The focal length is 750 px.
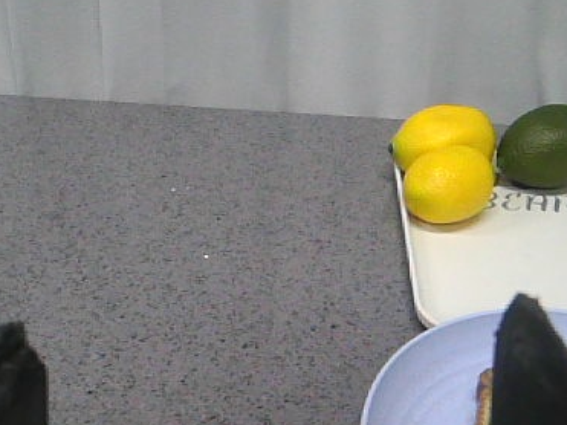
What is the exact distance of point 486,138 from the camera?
591mm

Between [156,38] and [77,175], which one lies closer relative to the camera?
[77,175]

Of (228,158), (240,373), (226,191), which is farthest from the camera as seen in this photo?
(228,158)

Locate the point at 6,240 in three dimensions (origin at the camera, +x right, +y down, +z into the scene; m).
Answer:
(-0.195, 0.020, 0.531)

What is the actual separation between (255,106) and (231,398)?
0.422 m

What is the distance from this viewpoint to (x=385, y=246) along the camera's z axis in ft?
1.770

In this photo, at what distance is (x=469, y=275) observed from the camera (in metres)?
0.508

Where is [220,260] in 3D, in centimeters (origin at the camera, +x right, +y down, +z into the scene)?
(-4.3, 3.3, 51.7)

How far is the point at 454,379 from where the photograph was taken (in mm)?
401

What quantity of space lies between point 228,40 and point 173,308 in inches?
13.70

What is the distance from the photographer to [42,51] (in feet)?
2.434

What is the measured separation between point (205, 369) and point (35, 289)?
136 millimetres

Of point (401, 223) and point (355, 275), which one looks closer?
point (355, 275)

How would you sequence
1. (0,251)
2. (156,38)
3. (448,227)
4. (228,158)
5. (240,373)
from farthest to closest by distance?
(156,38) > (228,158) > (448,227) > (0,251) > (240,373)

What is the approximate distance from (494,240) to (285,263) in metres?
0.158

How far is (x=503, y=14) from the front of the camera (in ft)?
2.313

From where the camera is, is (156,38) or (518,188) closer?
(518,188)

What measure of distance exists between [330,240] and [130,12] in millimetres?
326

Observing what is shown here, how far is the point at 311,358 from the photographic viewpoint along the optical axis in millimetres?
430

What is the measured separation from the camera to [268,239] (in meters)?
0.545

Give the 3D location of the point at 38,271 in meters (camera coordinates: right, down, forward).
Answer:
(-0.162, 0.039, 0.498)

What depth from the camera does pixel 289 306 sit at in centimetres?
47.3

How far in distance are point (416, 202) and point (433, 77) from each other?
9.31 inches
